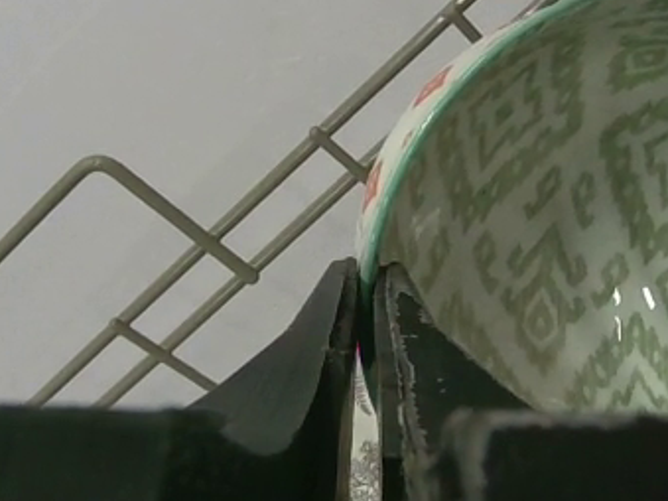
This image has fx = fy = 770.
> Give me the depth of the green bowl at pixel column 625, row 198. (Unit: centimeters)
About 20.0 cm
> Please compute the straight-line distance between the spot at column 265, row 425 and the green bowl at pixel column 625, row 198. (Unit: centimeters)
About 15.1 cm
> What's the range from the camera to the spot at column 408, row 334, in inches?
About 4.2 in
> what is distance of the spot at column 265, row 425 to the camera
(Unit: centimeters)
About 7.8 cm
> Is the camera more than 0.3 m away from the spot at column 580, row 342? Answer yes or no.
No
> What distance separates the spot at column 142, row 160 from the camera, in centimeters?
About 40.7 cm
